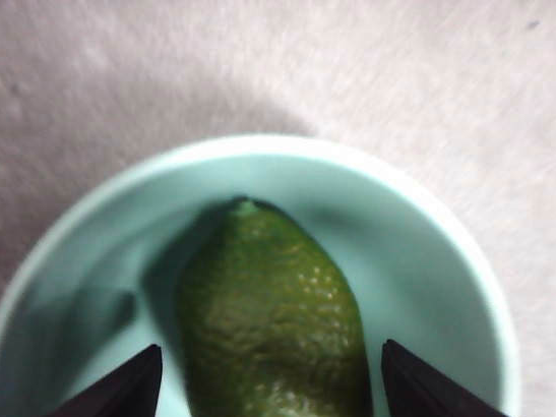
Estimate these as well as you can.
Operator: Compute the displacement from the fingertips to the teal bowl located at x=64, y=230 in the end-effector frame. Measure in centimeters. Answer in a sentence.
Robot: I'd say 4.6 cm to the left, 3.9 cm up and 1.1 cm back.
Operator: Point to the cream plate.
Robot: This image doesn't seem to have a cream plate in it.
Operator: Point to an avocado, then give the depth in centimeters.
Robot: x=278, y=345, 10.6 cm
